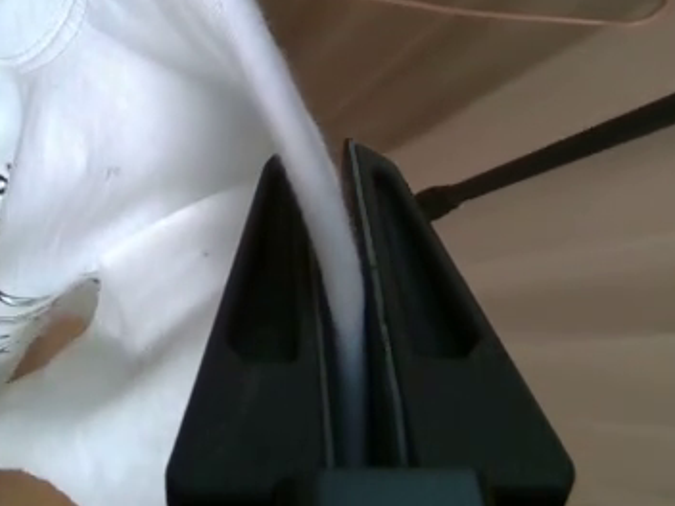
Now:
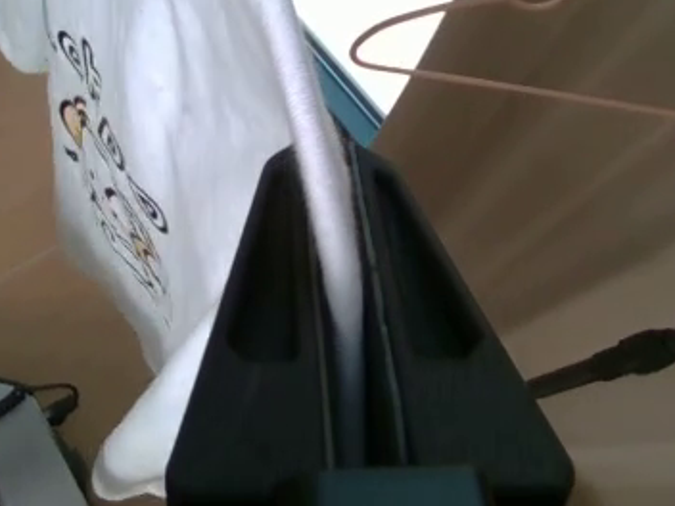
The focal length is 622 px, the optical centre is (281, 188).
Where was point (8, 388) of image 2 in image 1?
out of view
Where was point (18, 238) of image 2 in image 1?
out of view
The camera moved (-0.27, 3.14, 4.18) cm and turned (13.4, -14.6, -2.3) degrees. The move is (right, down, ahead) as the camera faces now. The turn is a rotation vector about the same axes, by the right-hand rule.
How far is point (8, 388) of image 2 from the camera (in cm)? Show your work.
Same point in image 1: out of view, so can't triangulate
Estimated depth: about 88.0 cm
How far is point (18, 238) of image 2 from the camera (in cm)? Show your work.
Same point in image 1: out of view, so can't triangulate
Estimated depth: about 126.1 cm
